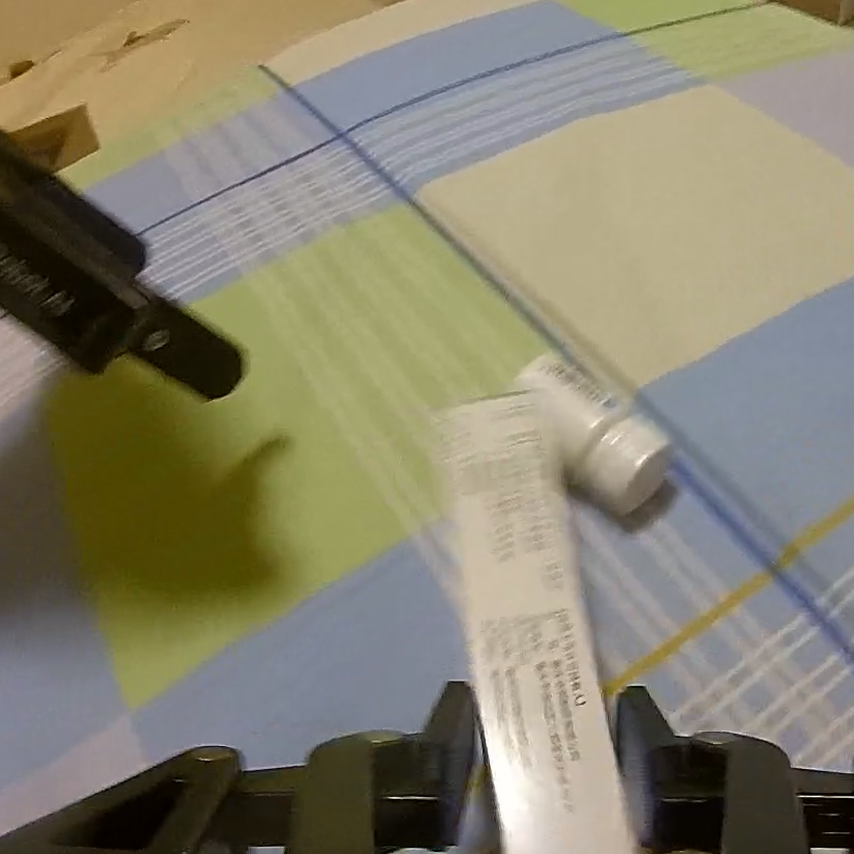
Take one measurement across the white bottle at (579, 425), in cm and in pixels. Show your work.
Actual size ≈ 5.0 cm
Endpoints: (518, 374), (657, 491)
Apparent size = √((657 − 518)² + (491 − 374)²) = 182 px
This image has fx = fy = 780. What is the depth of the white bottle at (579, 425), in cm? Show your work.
Depth = focal length × actual size / apparent size = 780 × 5.0 / 182 = 21.4 cm
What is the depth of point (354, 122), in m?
0.333
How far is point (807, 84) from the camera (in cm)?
33.6
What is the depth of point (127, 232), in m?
0.223
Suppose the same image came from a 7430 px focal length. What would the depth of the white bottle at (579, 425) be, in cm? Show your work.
Depth = focal length × actual size / apparent size = 7430 × 5.0 / 182 = 204.1 cm
